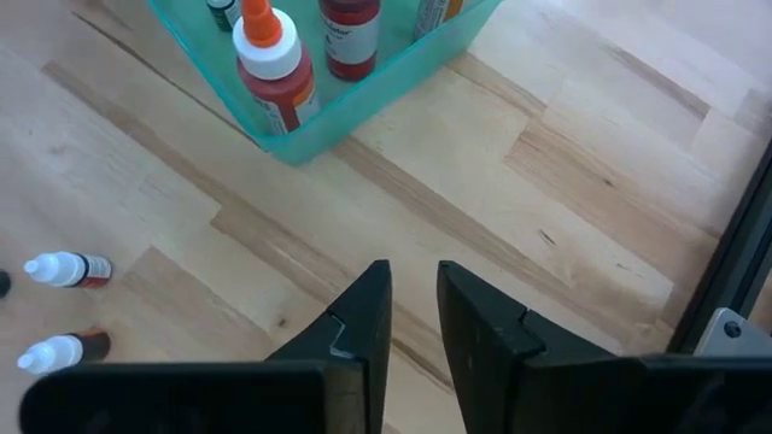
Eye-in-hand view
Which way must the orange cap located at 261,22 move to be centred horizontally in the photo, right or left? Answer in JSON.
=> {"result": "right"}
Gripper fixed: must the bottle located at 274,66 move left to align with it? Answer in JSON.
=> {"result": false}
